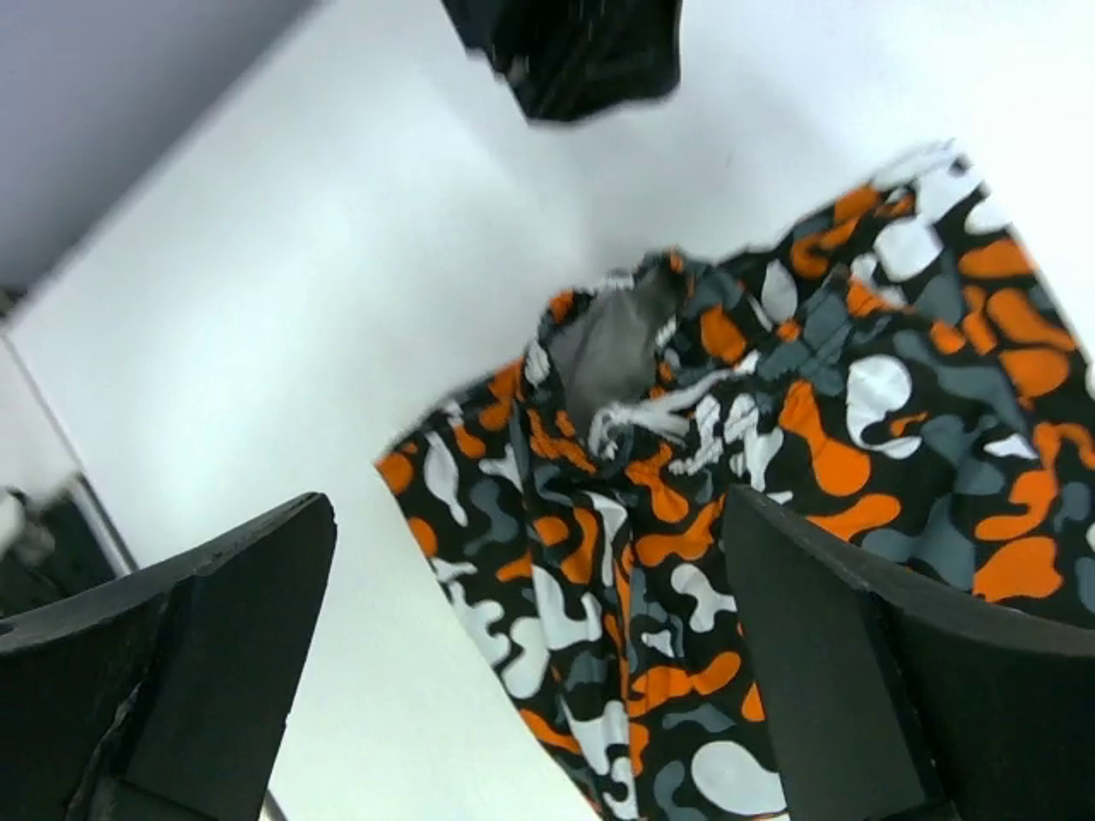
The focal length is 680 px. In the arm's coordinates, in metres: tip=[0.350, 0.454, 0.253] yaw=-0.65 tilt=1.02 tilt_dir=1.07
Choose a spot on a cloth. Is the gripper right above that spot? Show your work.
Cloth: pixel (880, 368)
Where the gripper would land: (632, 503)
Gap right in the image ~ 0.117 m
Gap up in the image ~ 0.061 m
Image right, in the arm's axes = (cos(yaw), sin(yaw)) = (cos(-0.65), sin(-0.65)) = (0.796, -0.605)
Image up, in the arm's axes = (-sin(yaw), cos(yaw)) = (0.605, 0.796)
Move = gap right * image right + gap up * image up = 0.117 * (0.796, -0.605) + 0.061 * (0.605, 0.796) = (0.130, -0.022) m
Target = tip + move = (0.350, 0.454) + (0.130, -0.022) = (0.480, 0.432) m
Distance to move = sqrt(0.130**2 + (-0.022)**2) = 0.132 m
Lined up (within 0.02 m)? 0.132 >= 0.02, so no
